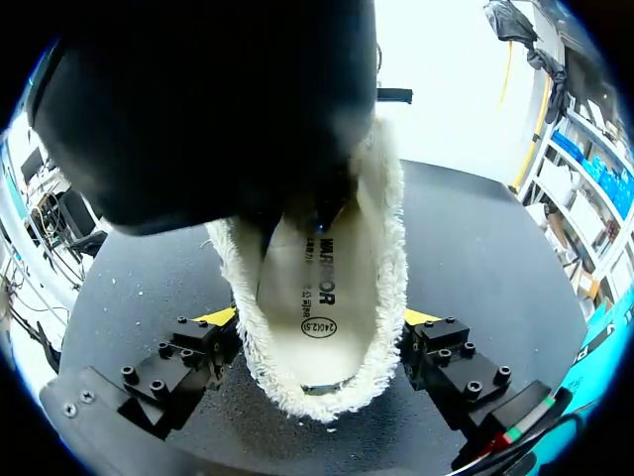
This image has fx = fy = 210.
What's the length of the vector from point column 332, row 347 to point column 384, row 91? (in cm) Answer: It's about 12 centimetres.
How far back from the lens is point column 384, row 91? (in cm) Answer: I'd estimate 8 centimetres.
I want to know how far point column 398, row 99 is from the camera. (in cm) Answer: Close to 8 centimetres.
